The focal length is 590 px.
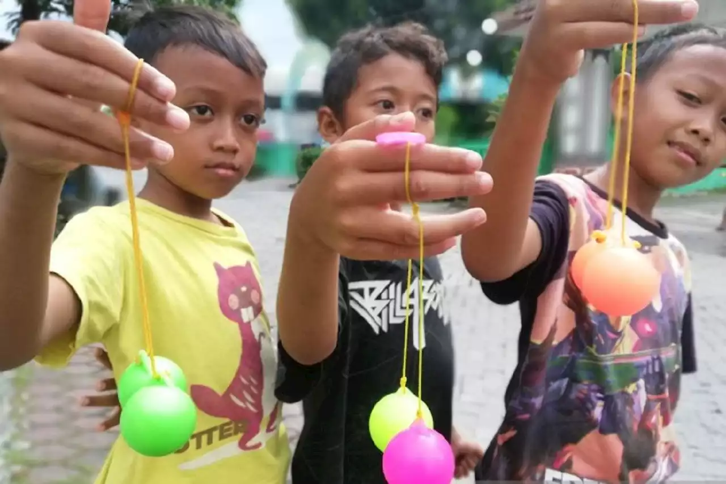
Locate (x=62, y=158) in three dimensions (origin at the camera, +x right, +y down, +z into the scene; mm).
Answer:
(-170, -47, 336)

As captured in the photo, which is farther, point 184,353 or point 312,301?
point 184,353

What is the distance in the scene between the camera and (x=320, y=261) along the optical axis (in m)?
0.41

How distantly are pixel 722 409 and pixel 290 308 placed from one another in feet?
5.53

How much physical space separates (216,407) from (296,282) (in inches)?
8.4

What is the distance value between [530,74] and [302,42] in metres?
1.21

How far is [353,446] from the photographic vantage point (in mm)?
660

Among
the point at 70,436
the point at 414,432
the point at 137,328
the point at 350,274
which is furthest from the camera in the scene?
the point at 70,436

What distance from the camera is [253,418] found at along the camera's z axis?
0.60 metres

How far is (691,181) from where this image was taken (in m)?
0.68

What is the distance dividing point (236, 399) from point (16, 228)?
290mm

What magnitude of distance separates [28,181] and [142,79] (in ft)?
0.33

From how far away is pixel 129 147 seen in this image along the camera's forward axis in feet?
1.10

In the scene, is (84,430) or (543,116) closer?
(543,116)

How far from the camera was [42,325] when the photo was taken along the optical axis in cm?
40

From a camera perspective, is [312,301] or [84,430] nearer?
[312,301]

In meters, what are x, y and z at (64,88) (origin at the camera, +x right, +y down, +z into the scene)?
(-0.16, -0.08, 0.33)

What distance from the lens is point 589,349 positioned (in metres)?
0.61

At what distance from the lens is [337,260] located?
420 millimetres

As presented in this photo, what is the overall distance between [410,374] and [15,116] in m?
0.46

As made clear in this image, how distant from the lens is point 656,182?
650mm

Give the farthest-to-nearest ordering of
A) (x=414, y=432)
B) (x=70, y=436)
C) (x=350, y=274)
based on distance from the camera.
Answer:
(x=70, y=436), (x=350, y=274), (x=414, y=432)

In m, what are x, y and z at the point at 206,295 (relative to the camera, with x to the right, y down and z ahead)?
(-0.15, 0.05, 0.58)
